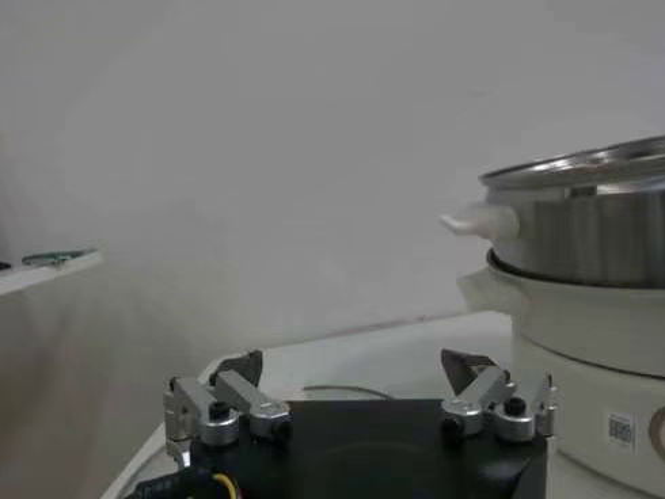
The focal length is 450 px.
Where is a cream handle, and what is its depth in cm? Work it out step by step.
Pixel: (486, 220)
Edge pixels: (446, 215), (518, 225)
Apparent span = sqrt((518 - 446)^2 + (225 - 215)^2) = 73 px
Real span ≈ 5.6 cm
Distance = focal length * real span / apparent span = 450 * 5.6 / 73 = 34.5 cm
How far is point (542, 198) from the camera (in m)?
0.294
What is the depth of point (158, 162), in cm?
71.0
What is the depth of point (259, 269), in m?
0.725
